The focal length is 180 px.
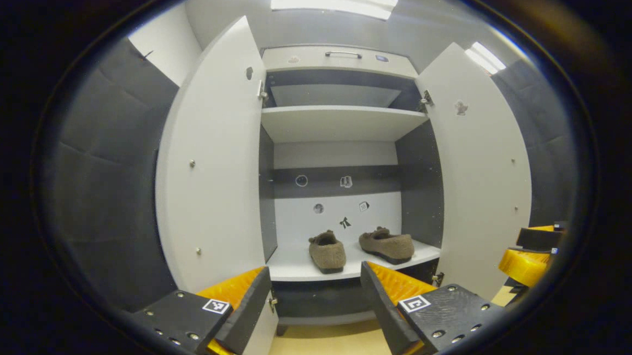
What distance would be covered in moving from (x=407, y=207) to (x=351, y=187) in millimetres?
231

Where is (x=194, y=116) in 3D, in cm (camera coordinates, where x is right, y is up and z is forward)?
(-13.0, 7.6, 14.4)

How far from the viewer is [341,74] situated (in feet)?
1.392

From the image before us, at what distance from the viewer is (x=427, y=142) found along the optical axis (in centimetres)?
46.0

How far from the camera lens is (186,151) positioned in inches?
5.42

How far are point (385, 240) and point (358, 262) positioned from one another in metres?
0.107

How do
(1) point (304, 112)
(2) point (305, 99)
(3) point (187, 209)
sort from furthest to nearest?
(2) point (305, 99) > (1) point (304, 112) > (3) point (187, 209)

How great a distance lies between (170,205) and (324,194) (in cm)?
51.6

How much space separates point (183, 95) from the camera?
11.8cm

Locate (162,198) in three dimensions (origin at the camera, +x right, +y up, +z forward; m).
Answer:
(-0.129, -0.020, 0.104)

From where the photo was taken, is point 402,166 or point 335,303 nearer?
point 335,303

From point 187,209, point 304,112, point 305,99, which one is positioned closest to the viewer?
point 187,209

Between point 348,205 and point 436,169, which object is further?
point 348,205

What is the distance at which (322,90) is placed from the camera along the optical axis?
20.47 inches

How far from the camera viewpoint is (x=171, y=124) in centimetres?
11.2

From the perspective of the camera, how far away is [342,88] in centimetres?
50.2

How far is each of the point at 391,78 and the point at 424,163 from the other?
32.2 centimetres

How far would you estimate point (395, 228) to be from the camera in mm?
599

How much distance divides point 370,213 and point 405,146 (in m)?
0.309

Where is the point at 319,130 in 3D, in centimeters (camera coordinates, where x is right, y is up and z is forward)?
(1.2, 16.5, 52.5)

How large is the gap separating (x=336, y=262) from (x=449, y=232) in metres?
0.318

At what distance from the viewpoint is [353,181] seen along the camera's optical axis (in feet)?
1.998

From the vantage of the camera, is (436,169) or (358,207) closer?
(436,169)
